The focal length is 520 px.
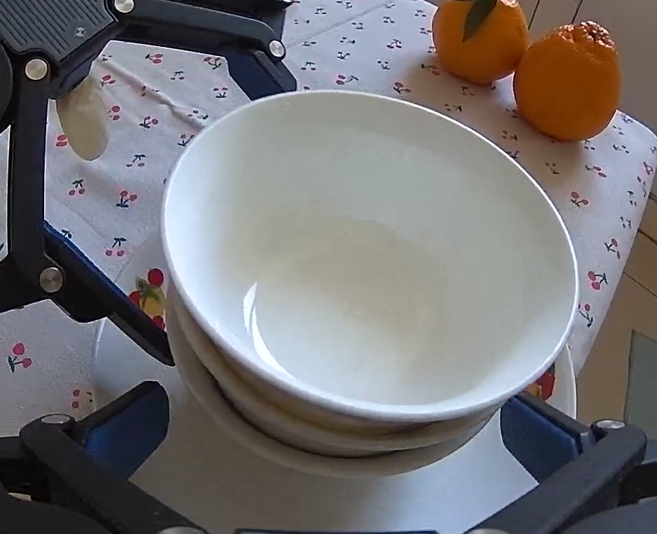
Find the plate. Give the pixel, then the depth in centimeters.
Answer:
[187,462], 18.9 centimeters

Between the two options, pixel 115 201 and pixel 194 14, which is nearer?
pixel 194 14

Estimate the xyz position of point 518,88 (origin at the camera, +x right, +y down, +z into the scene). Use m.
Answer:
(0.141, -0.133, 0.354)

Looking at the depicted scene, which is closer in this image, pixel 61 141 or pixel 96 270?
pixel 96 270

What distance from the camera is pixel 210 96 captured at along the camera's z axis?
334mm

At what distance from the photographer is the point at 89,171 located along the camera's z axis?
280 mm

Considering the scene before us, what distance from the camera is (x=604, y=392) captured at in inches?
33.40

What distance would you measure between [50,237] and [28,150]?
0.03 meters

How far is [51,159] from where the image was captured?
28.4cm

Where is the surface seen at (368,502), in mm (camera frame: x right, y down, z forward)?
(15, 90, 185)

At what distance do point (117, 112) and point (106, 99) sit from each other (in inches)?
0.73

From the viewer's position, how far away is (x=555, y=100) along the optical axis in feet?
1.08

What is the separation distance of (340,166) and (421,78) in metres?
0.27

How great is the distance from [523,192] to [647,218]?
117.5cm

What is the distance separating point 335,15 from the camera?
424 millimetres

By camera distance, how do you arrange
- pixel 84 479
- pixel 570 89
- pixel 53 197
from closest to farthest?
pixel 84 479, pixel 53 197, pixel 570 89

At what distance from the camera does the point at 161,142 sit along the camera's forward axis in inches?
11.90

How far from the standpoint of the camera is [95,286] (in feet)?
0.51
